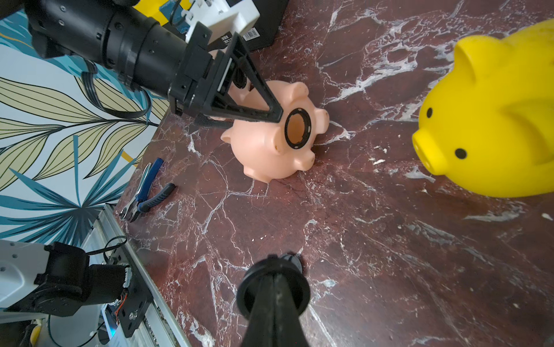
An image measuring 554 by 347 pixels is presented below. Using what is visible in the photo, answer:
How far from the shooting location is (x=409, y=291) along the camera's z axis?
0.176 metres

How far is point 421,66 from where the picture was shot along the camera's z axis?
0.239 metres

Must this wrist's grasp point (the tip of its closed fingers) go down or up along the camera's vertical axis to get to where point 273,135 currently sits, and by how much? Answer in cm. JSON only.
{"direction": "up", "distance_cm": 8.6}

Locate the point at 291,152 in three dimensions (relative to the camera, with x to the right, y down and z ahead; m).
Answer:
(0.022, -0.020, 0.228)

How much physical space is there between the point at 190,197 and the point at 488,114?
411 millimetres

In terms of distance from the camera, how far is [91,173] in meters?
0.565

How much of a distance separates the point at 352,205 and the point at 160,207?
40.6cm

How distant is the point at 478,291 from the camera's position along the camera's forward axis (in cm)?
15.5

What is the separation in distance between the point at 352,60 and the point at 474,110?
0.701ft

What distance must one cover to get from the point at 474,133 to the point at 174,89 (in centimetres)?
21.5

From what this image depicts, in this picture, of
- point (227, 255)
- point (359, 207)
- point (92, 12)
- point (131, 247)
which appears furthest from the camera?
point (131, 247)

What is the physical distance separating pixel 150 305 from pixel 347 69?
0.495m

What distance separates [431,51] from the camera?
0.786ft

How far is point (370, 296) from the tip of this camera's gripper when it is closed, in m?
0.149

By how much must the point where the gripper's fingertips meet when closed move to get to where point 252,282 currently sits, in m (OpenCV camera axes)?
(-0.010, -0.002, -0.003)

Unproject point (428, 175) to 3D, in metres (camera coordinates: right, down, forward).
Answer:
(0.159, 0.004, 0.198)

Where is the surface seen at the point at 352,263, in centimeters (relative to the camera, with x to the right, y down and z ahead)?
(8.5, 9.2, 20.8)

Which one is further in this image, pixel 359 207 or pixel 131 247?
pixel 131 247

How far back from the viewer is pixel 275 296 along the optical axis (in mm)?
77

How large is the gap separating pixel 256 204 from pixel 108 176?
56.2 cm

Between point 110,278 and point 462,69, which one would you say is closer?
point 462,69

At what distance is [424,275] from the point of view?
0.175 meters

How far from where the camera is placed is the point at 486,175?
0.127 meters

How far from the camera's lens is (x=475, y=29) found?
0.726ft

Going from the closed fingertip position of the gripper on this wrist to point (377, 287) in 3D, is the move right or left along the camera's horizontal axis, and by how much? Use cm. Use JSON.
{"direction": "right", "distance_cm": 10.2}

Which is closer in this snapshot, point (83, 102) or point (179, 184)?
point (179, 184)

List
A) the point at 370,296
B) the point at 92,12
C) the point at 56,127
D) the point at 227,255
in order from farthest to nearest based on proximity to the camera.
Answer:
the point at 56,127 → the point at 227,255 → the point at 370,296 → the point at 92,12
